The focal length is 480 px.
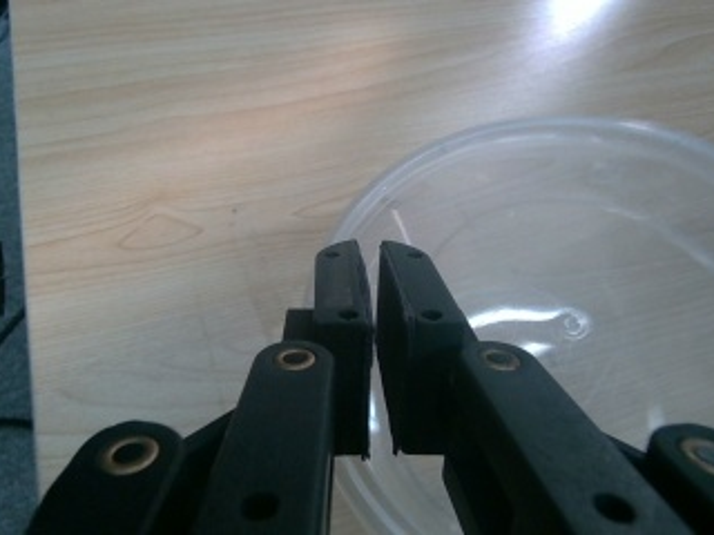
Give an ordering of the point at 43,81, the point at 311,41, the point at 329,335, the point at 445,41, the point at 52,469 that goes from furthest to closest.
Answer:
the point at 445,41, the point at 311,41, the point at 43,81, the point at 52,469, the point at 329,335

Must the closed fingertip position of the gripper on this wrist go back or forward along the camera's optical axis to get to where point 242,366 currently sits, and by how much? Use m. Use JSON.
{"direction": "forward", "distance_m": 0.048}

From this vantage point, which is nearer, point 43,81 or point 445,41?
point 43,81

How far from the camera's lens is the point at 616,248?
217 millimetres

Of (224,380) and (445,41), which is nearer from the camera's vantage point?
(224,380)

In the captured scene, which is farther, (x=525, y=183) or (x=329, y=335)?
(x=525, y=183)

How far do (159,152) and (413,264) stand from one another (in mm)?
148

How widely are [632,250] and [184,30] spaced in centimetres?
24.1

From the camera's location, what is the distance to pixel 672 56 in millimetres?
309

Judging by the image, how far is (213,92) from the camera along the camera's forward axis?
0.735ft

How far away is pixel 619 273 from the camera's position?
8.26 inches

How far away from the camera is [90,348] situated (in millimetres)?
154

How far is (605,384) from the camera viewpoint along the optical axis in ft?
0.606

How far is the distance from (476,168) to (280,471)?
0.627 ft

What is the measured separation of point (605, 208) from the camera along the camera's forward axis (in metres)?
0.228

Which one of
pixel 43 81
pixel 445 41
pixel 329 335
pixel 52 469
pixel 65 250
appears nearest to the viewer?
pixel 329 335

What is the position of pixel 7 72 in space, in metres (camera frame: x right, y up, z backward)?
(-0.762, 0.427, -0.993)

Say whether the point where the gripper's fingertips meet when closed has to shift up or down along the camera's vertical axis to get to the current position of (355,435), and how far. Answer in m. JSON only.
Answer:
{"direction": "down", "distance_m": 0.022}

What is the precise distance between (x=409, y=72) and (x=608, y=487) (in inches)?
9.49

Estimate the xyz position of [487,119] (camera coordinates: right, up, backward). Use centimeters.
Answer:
(6.5, 7.5, -24.9)

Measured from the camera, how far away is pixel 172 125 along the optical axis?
0.209 m

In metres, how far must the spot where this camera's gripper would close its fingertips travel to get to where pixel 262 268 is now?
0.079

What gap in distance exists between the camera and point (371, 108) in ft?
0.780

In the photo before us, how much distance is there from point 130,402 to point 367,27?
0.755 ft

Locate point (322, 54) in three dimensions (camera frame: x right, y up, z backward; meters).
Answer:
(-0.019, 0.112, -0.253)

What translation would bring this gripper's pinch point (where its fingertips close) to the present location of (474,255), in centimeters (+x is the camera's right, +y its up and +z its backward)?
(4.5, 1.2, -9.0)

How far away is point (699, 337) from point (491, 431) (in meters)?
0.182
